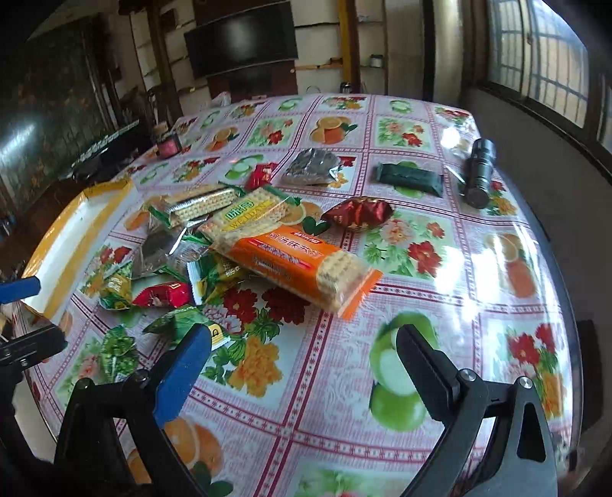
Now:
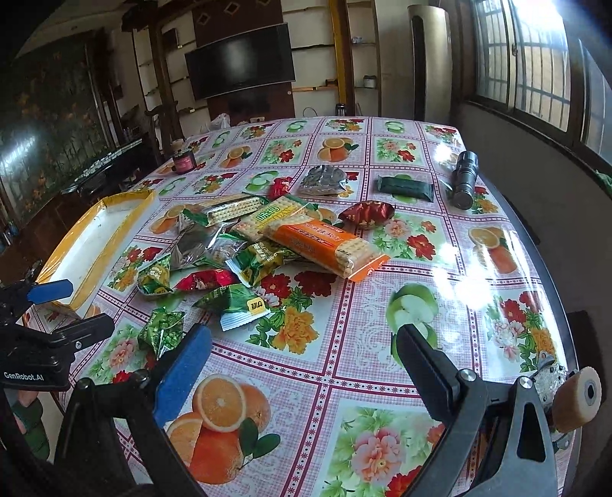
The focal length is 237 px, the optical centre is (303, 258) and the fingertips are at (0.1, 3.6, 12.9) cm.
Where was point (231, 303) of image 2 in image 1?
[178, 335]
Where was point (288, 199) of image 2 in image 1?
[266, 191]
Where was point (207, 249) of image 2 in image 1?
[168, 255]
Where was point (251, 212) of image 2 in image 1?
[224, 206]
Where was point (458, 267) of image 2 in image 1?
[468, 287]
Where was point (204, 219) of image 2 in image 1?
[166, 220]
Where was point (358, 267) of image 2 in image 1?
[343, 297]
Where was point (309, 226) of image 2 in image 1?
[276, 238]
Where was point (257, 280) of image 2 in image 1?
[211, 299]
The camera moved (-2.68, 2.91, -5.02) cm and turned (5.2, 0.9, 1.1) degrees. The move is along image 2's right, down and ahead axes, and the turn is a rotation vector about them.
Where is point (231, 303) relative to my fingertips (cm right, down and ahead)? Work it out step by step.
Same point in image 1: (178, 335)
Lens distortion: too large to triangulate
Depth by eye ≈ 17.9 cm
Right of the camera ≈ -5.7 cm
Down from the camera ≈ 3.5 cm
Offset = (right, down, depth) - fingertips = (-5.7, 3.5, 17.9) - (0.1, 3.6, 12.9) = (-5.8, -0.1, 5.0) cm
Between the fingers? no
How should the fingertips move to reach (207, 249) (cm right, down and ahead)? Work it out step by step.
Same point in image 1: (168, 255)
Lens distortion: too large to triangulate
Depth by eye ≈ 25.2 cm
Right of the camera ≈ -10.9 cm
Down from the camera ≈ -1.0 cm
Offset = (right, down, depth) - fingertips = (-10.9, -1.0, 25.2) - (0.1, 3.6, 12.9) = (-11.0, -4.6, 12.3) cm
Between the fingers? no
